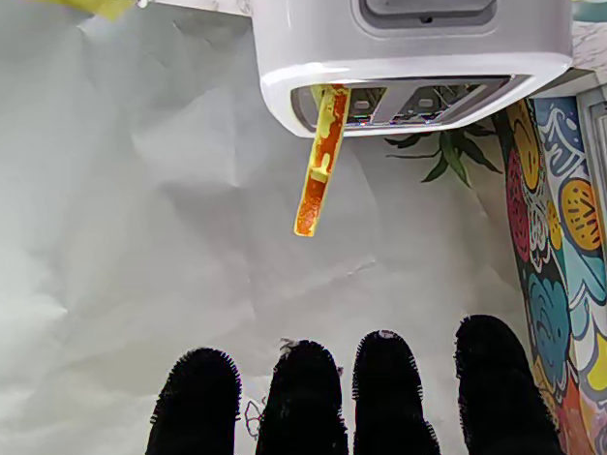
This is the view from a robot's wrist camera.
* **dist the surface at (85, 371) to the surface at (32, 428):** 88 millimeters
* **estimated depth of the surface at (32, 428):** 781 millimeters
* **straight-line distance the surface at (77, 236) to the surface at (131, 26):** 333 millimeters
* **measured depth of the surface at (77, 236):** 829 millimeters
* **distance from the surface at (52, 386) to the surface at (443, 370):** 621 millimeters
* **the surface at (443, 370) depth estimate:** 977 millimeters
